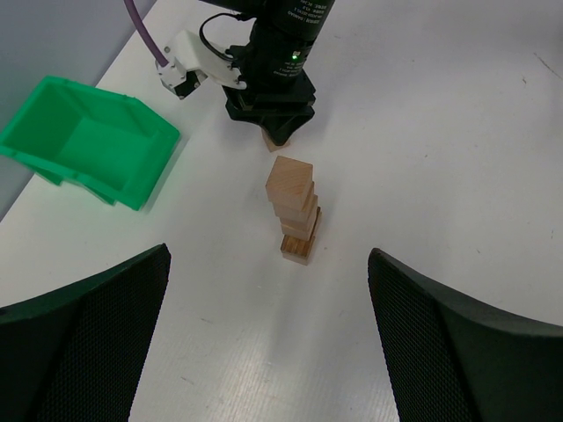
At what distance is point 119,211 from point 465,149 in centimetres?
46.2

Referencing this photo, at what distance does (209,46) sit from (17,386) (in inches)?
12.59

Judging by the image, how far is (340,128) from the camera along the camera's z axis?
0.473 metres

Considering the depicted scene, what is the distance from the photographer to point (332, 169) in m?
0.451

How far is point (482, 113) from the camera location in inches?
18.41

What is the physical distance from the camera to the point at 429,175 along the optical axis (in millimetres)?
439

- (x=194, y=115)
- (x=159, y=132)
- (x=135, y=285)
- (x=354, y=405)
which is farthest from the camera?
(x=194, y=115)

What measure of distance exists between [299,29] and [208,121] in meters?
0.230

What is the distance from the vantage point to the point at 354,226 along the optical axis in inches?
16.57

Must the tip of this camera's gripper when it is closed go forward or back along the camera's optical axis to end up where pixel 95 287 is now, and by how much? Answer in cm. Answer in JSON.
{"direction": "back", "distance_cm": 5.3}

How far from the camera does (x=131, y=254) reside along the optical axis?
427mm

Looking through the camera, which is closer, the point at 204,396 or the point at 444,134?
the point at 204,396

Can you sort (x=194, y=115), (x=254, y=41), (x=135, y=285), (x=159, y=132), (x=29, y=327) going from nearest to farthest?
(x=29, y=327)
(x=135, y=285)
(x=254, y=41)
(x=159, y=132)
(x=194, y=115)

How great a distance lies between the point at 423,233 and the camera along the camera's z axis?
0.412 metres

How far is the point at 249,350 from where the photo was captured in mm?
377

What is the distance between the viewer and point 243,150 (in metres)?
0.470

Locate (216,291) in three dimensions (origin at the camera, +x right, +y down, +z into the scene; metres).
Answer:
(-0.074, 0.092, 0.403)

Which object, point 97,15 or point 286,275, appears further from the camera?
point 97,15

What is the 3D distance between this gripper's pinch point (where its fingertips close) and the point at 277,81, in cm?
24.2

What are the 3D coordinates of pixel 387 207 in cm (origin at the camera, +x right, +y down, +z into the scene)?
(13.3, -0.8, 42.7)

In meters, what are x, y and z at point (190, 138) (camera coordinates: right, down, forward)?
(-0.126, -0.105, 0.483)

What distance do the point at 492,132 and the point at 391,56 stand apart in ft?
0.595

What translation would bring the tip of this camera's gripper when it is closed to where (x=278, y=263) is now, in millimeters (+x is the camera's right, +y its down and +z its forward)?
(4, 42, 261)

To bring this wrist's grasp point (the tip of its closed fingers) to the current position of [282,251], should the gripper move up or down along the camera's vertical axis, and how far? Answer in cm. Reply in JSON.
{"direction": "down", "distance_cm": 2.5}

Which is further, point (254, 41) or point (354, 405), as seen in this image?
point (354, 405)

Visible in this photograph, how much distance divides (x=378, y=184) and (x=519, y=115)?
0.223 metres
